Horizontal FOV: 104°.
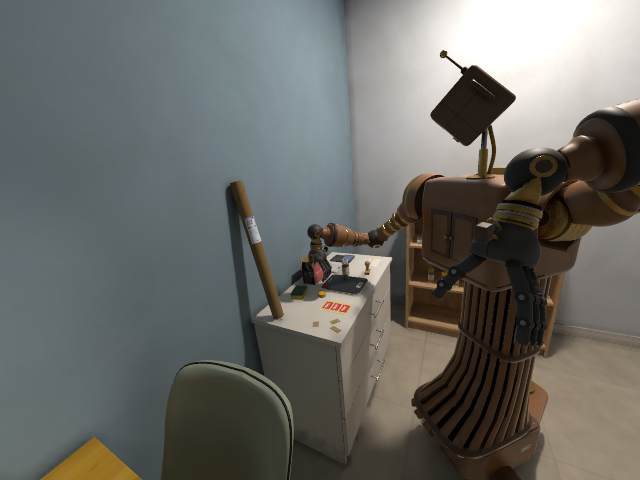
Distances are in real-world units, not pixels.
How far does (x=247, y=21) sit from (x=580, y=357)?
2697 millimetres

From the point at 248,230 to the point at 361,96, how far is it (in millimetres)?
1596

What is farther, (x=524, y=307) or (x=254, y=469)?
(x=254, y=469)

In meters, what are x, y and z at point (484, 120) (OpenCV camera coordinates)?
(0.465, -0.338, 0.710)

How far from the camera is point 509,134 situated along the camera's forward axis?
1660mm

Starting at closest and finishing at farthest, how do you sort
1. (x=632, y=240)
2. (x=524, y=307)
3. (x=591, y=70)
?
1. (x=524, y=307)
2. (x=591, y=70)
3. (x=632, y=240)

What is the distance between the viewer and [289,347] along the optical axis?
1.115 m

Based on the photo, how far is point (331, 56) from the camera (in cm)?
173.9

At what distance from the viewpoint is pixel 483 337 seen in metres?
1.033

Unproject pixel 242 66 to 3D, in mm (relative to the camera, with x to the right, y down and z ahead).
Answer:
(-322, -720, 1043)

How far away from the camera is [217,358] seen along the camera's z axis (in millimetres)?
1018

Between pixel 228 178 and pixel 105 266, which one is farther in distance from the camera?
pixel 228 178

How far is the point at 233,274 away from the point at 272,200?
42.0 centimetres

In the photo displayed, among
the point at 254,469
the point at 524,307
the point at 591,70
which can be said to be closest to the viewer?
the point at 524,307

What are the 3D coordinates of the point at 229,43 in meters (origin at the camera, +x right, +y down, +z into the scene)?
(-0.352, -0.765, 0.978)

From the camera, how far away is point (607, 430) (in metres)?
1.230

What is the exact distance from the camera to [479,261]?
430 millimetres

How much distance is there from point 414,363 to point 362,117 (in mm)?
1900

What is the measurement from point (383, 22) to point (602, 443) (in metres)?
2.723

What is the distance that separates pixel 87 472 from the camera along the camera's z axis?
0.576 metres

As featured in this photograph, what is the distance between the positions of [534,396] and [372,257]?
1.047 metres

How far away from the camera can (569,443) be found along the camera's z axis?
3.911 feet

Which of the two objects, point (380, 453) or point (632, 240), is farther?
point (632, 240)
